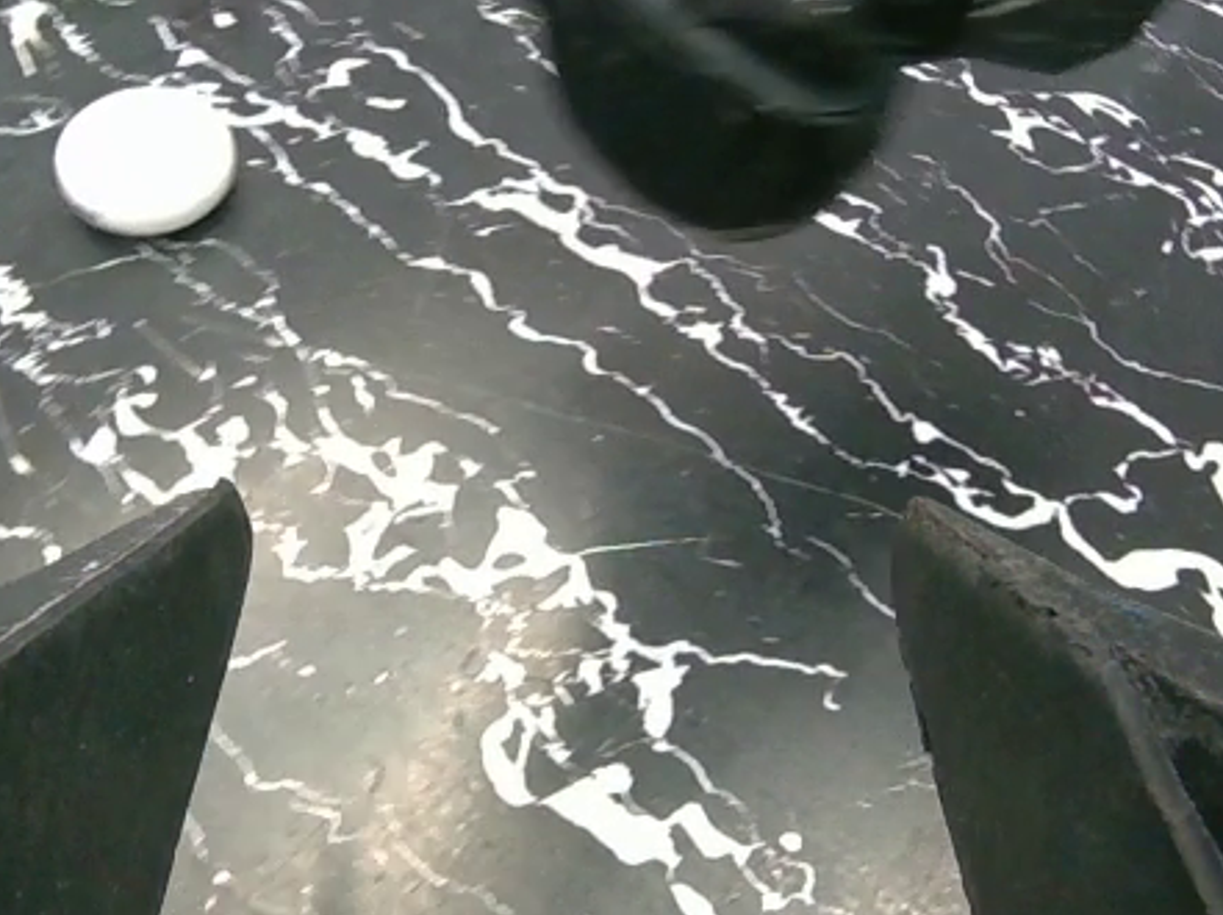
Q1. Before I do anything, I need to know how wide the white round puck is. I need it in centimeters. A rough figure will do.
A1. 5

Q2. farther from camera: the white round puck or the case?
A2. white round puck

